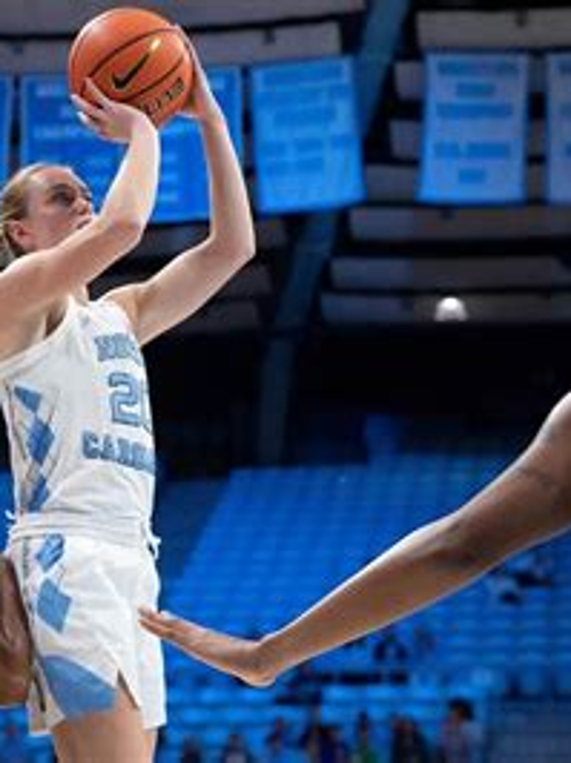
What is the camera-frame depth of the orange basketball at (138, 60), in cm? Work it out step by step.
Edges: (67, 69), (194, 69)
Physical size across the line of sight ≈ 30.6 cm
Size in the image = 194 − 67 = 127 px
Focal length ≈ 1890 px
Distance from the camera = focal length × physical size ÷ size in the image = 1890 × 30.6 ÷ 127 = 455.4 cm
